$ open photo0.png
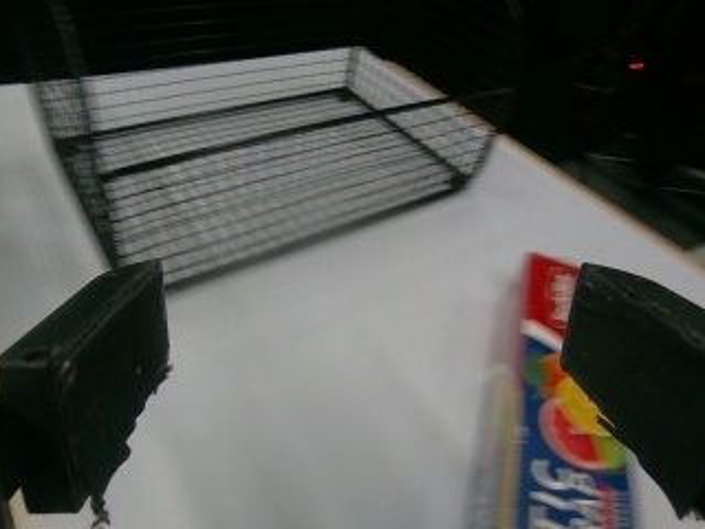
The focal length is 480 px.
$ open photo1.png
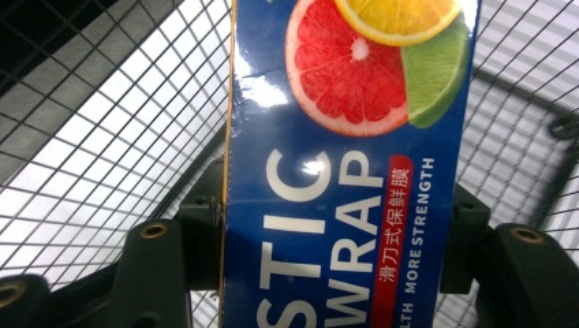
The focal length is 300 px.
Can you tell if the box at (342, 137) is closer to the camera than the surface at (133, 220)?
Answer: yes
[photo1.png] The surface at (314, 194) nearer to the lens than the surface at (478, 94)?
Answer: yes
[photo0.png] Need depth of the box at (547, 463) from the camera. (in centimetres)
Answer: 21.4
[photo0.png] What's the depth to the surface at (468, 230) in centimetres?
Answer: 41.4
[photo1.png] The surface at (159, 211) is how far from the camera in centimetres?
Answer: 21.0
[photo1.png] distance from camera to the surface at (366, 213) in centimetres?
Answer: 6.0
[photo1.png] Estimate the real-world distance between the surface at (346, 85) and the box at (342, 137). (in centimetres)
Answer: 1.0
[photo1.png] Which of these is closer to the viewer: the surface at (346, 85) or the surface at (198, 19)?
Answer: surface at (346, 85)
